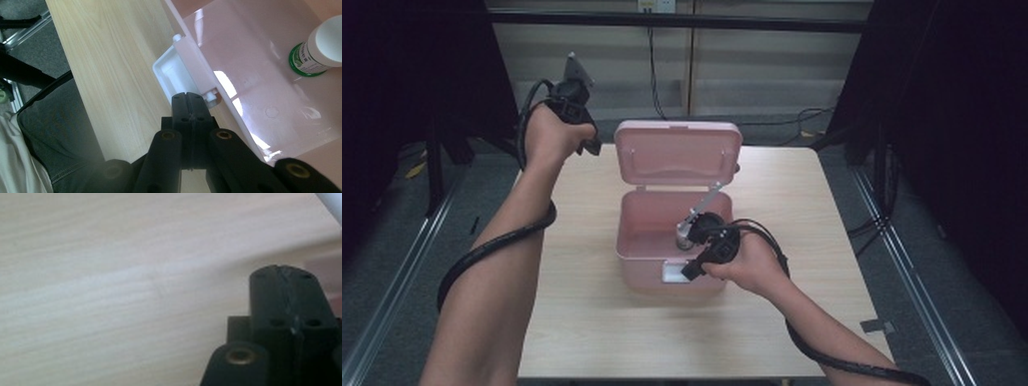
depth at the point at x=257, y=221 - 339 mm
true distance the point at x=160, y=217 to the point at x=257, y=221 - 90 mm
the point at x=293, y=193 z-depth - 340 mm
